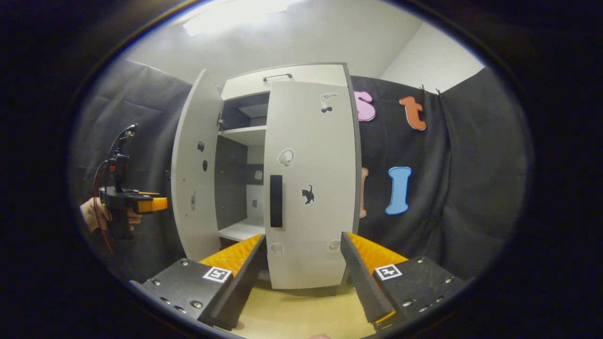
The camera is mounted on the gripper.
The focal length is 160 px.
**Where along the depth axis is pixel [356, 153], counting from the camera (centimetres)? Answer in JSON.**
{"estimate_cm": 41.6}

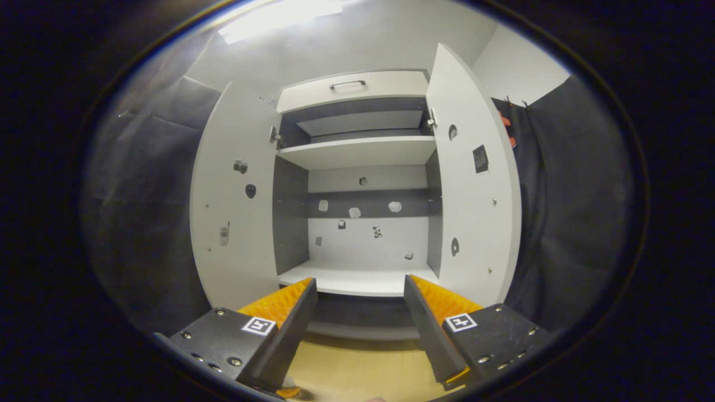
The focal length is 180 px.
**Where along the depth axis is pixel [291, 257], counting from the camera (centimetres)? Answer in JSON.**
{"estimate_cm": 60.2}

